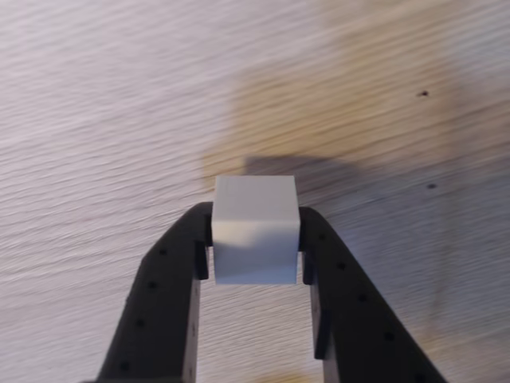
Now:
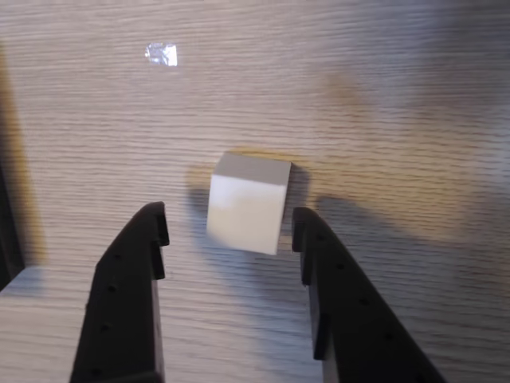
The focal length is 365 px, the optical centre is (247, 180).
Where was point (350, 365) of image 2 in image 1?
on the gripper
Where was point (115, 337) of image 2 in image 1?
on the gripper
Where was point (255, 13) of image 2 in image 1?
out of view
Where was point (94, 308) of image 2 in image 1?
on the gripper
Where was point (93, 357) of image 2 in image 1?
on the gripper
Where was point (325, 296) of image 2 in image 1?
on the gripper
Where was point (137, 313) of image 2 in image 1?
on the gripper
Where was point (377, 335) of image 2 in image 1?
on the gripper
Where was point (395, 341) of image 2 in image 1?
on the gripper
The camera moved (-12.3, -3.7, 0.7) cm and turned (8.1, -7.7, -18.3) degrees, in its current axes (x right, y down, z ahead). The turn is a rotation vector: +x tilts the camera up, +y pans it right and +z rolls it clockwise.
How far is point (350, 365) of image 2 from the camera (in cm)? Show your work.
Same point in image 1: it moves with the camera, so can't triangulate
Depth by eye ~ 6.2 cm
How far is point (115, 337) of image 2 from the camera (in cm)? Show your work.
Same point in image 1: it moves with the camera, so can't triangulate
Depth by eye ~ 6.8 cm
